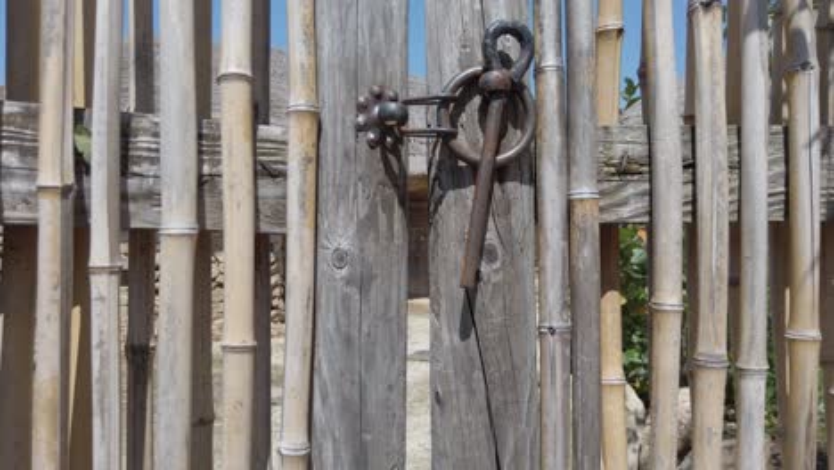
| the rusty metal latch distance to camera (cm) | 86.4 |
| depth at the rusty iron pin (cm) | 86.4 |
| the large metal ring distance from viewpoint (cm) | 88.4 |
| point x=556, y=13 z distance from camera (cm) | 88.1 |
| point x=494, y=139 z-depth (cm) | 86.4 |
